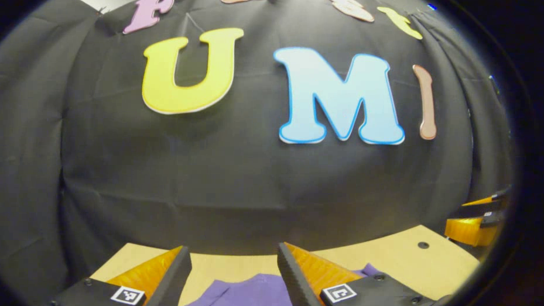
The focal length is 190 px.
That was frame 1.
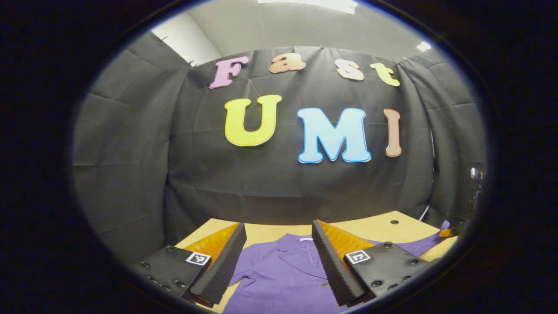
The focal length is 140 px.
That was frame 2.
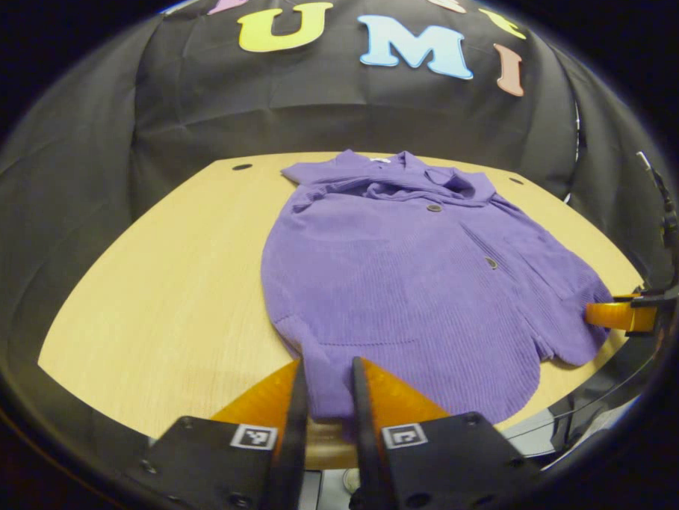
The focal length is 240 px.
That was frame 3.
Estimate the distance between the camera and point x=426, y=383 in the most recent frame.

Roughly 13.6cm.

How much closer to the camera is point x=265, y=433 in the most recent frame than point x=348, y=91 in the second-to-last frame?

61.9cm.

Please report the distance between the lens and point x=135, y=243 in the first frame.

Roughly 47.4cm.

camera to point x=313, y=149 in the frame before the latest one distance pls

Roughly 68.3cm.

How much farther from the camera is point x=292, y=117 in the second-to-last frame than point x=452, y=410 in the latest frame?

59.6cm.

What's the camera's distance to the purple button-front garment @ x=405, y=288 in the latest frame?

Roughly 21.6cm.

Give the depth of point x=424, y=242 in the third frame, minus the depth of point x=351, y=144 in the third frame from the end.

-21.7cm.

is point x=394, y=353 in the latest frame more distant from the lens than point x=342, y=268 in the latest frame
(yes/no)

No.

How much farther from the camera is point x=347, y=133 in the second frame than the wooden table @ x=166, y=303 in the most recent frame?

46.9cm.

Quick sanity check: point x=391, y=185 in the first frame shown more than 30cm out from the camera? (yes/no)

Yes.

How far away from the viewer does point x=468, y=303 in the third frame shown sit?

Roughly 19.7cm.

